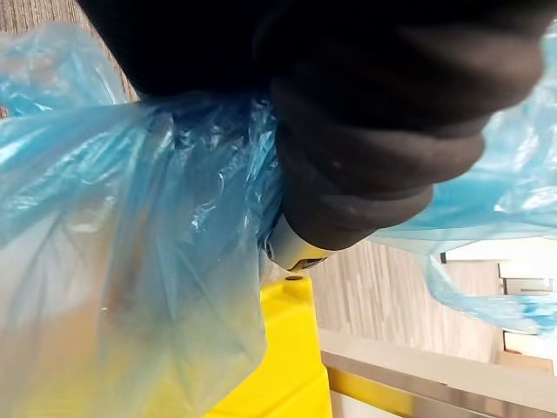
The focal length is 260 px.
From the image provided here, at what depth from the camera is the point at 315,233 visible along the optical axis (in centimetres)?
8.0

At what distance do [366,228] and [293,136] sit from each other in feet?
0.116

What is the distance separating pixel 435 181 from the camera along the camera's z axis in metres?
0.063

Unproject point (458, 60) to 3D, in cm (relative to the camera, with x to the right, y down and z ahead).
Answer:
(2.7, -2.5, 4.1)

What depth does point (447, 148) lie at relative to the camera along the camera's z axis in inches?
2.18

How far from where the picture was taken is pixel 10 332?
0.305ft

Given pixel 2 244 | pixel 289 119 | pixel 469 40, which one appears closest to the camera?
pixel 469 40

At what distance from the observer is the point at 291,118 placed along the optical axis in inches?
2.56

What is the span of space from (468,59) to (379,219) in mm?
42

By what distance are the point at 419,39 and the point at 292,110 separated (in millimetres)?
29

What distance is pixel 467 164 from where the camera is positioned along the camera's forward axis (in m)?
0.060

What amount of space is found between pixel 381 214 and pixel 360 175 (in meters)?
0.017

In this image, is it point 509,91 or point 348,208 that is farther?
point 348,208

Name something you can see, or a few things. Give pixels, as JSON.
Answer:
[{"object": "film", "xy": [130, 261]}]

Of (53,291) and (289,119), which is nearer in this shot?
(289,119)

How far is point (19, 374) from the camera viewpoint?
0.307ft

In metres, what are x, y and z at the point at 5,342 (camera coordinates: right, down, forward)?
(-0.100, 0.044, 0.092)

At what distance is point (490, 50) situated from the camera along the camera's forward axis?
0.041 metres
